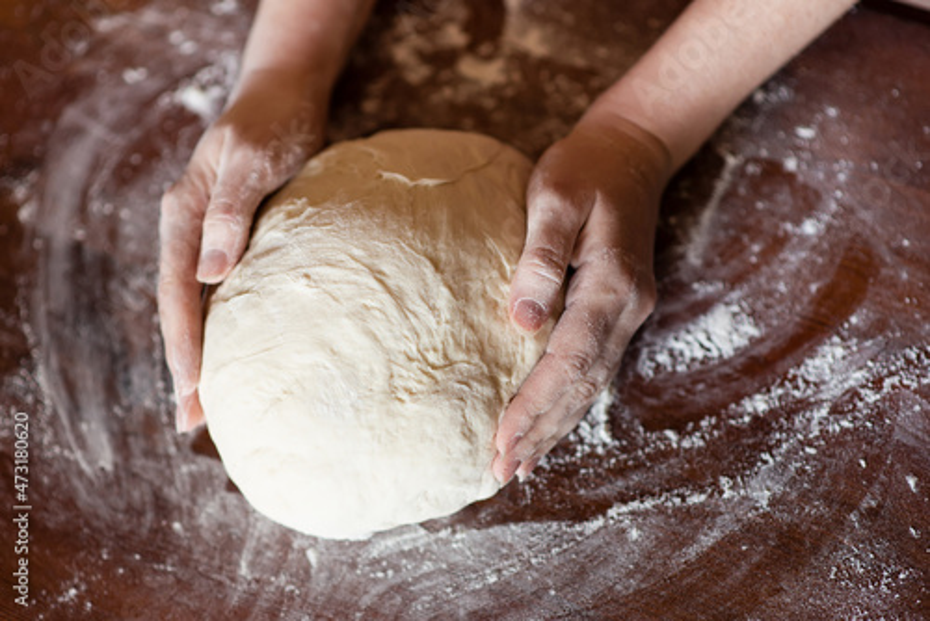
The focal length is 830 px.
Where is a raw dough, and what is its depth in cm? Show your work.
Position in the image: (372, 335)
Edge pixels: (302, 528), (443, 131)
Apparent size = sqrt((443 - 302)**2 + (528 - 131)**2) = 421 px
Physical size ~ 19.5 cm
Distance = focal length * physical size / apparent size = 830 * 19.5 / 421 = 38.4 cm
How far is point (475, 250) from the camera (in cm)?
39.6
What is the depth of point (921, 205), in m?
0.464
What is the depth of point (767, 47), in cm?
45.0
